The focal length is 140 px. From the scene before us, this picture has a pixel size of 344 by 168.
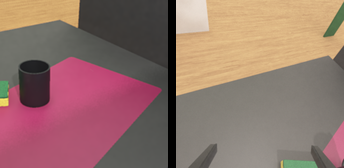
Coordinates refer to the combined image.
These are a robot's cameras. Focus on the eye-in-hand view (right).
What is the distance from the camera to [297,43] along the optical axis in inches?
90.61

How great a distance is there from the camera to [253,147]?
0.41 metres

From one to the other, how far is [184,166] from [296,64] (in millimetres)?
558

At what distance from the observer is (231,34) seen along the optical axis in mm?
2105

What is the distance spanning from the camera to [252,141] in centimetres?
42.0

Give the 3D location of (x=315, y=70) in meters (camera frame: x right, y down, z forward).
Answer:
(0.263, -0.064, 0.665)

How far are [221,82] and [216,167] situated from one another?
1244 mm

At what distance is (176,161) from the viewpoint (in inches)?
14.22

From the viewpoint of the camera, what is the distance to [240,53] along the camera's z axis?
1.90 m

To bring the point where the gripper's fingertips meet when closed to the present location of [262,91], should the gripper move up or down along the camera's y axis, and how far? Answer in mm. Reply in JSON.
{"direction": "up", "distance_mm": 46}

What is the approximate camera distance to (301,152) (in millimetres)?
423

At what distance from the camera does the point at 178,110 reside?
0.44 metres

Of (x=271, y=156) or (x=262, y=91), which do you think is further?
(x=262, y=91)

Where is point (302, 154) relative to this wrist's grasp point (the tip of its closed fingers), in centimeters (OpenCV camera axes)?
(12.3, 13.8, 25.6)

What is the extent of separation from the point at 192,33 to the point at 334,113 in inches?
79.08

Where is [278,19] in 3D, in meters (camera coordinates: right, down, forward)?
(0.351, -1.213, 2.661)

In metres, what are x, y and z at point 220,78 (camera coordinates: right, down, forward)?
(-0.428, -0.057, 1.583)

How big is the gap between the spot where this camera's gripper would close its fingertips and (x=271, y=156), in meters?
0.27

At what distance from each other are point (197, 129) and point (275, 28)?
235.1cm

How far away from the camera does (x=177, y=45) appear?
177.0 centimetres

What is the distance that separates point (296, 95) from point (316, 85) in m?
0.12

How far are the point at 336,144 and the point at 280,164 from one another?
20.5 cm
